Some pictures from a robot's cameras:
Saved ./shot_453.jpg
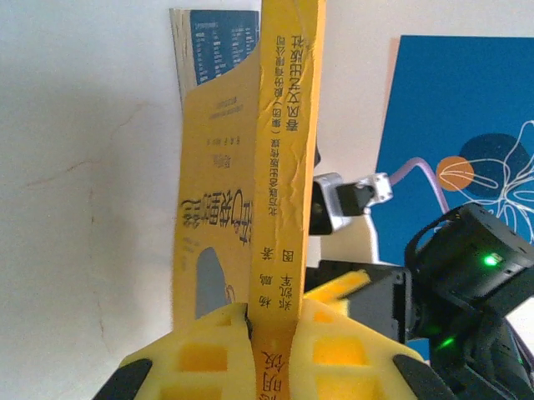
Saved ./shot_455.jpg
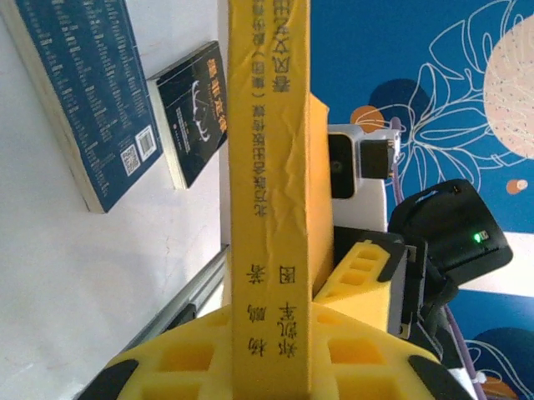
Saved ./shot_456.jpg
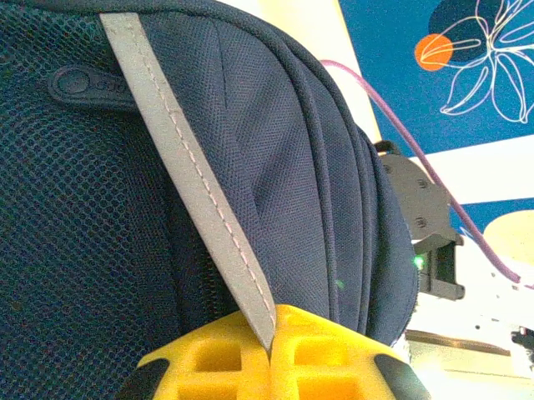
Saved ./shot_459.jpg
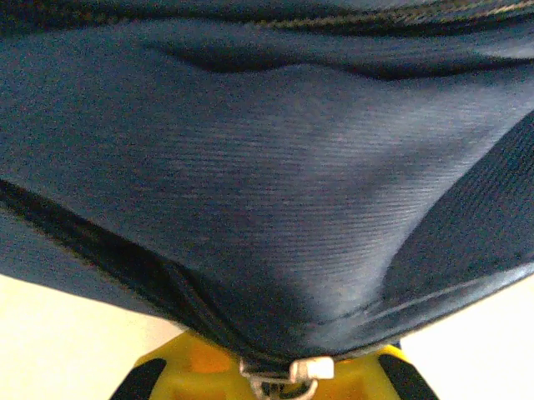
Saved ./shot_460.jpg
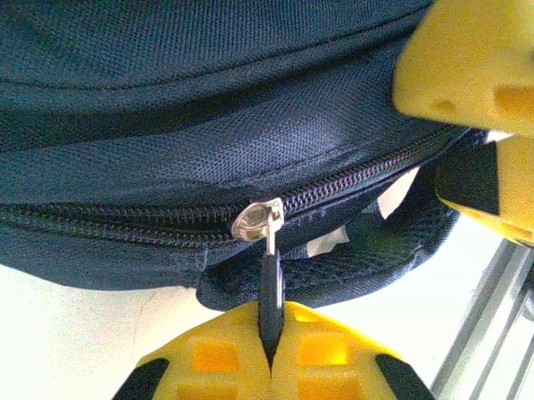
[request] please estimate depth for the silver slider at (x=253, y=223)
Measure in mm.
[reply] Approximately 90mm
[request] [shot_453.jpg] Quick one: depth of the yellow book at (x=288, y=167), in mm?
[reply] Approximately 78mm
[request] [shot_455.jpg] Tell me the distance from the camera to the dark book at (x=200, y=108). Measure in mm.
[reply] Approximately 468mm
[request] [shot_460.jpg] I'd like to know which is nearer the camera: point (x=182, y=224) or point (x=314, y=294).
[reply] Point (x=182, y=224)
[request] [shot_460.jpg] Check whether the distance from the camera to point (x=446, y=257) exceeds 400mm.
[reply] No
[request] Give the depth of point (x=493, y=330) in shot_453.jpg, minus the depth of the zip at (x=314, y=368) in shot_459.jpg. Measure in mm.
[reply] 176mm
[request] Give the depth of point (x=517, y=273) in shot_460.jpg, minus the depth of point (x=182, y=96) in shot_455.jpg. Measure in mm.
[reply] -173mm
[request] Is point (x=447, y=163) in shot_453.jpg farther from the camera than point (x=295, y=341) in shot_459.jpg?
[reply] Yes
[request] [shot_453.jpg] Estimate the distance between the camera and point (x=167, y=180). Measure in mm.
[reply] Approximately 247mm
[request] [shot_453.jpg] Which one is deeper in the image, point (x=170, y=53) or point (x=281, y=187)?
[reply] Point (x=170, y=53)
